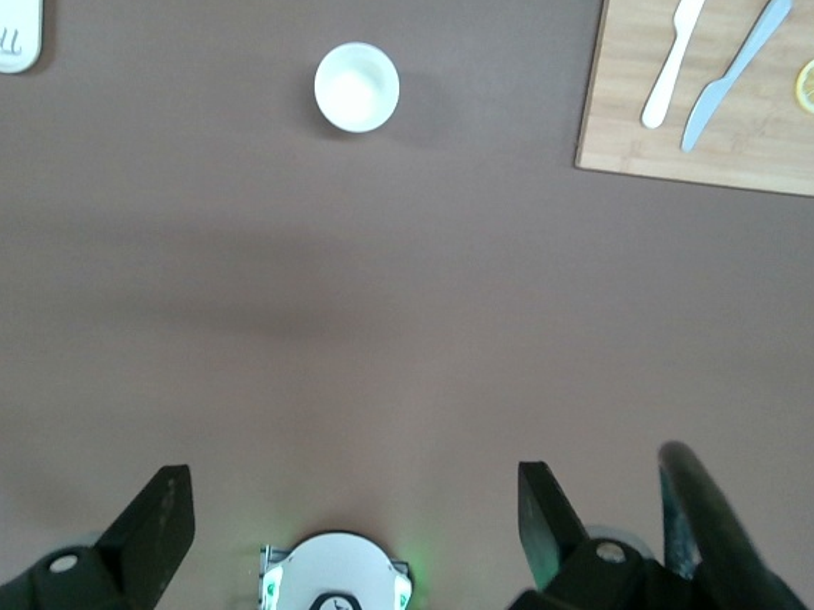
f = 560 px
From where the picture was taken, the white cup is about 52.6 centimetres away.
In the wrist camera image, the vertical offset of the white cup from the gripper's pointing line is 19.5 centimetres up.
